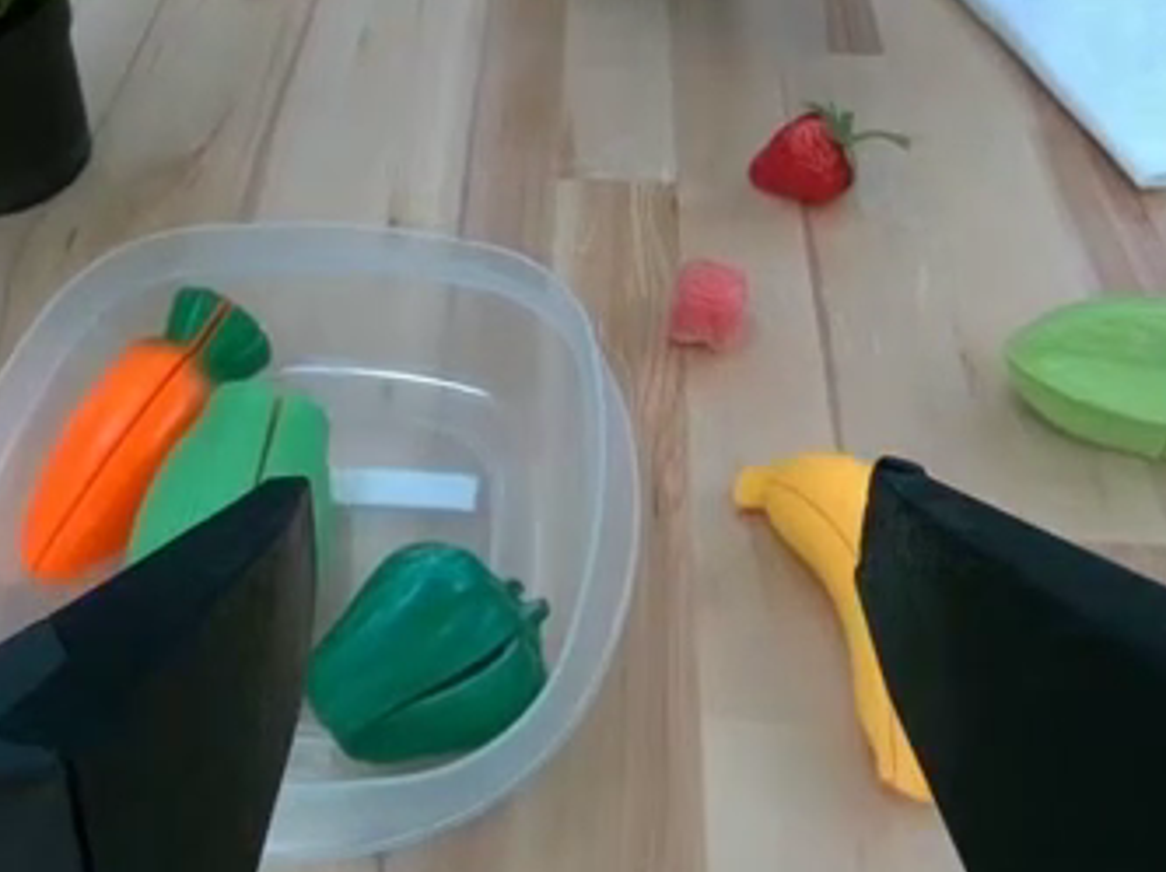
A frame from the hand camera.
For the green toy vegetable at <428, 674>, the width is forty-four millimetres.
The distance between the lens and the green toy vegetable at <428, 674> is two hundred fifty-four millimetres.
